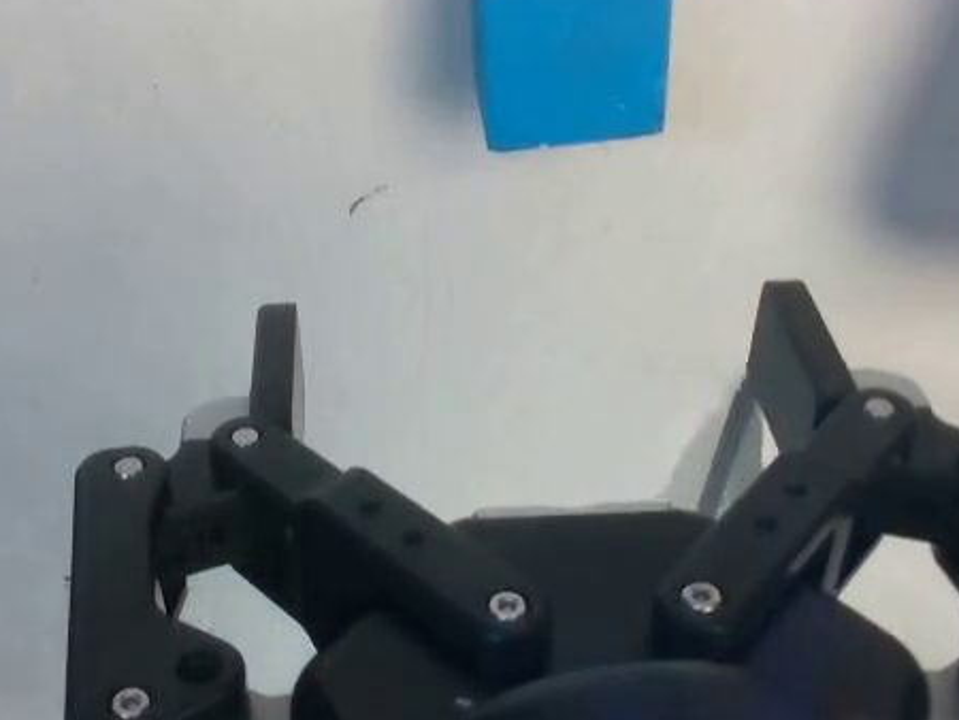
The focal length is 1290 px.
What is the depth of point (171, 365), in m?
0.475
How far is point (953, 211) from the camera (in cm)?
43.6
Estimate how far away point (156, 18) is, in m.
0.393
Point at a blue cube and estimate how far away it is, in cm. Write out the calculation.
Pixel: (574, 43)
Endpoints: (476, 60), (668, 60)
Size in pixels = 668 - 476 = 192 px
Actual size ≈ 5.1 cm
Depth = focal length × actual size / size in pixels = 1290 × 5.1 / 192 = 34.3 cm
